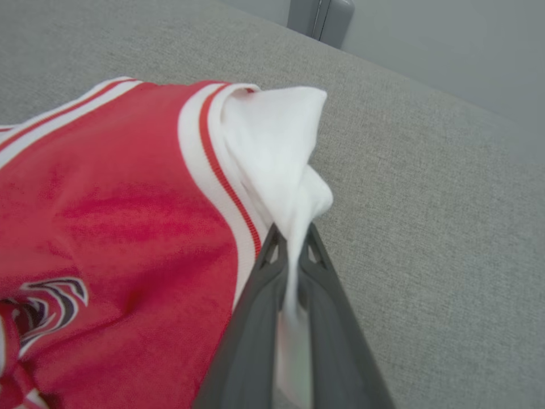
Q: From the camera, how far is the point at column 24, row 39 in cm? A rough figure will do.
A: 19
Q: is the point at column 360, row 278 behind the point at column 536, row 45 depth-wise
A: No
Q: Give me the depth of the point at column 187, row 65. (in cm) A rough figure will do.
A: 20
